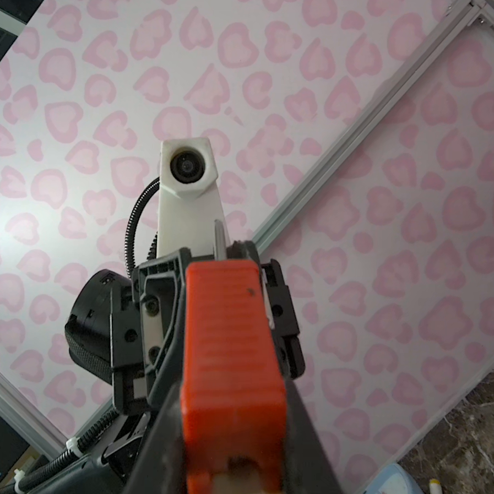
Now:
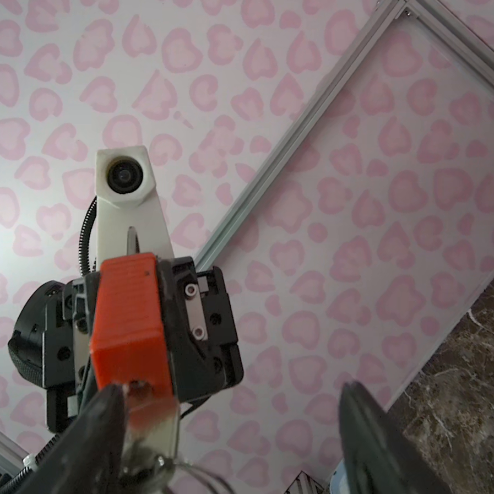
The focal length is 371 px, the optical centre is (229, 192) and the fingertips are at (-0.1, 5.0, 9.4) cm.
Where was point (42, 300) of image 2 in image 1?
[97, 287]
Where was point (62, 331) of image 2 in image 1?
[128, 315]
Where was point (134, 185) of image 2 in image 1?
[196, 176]
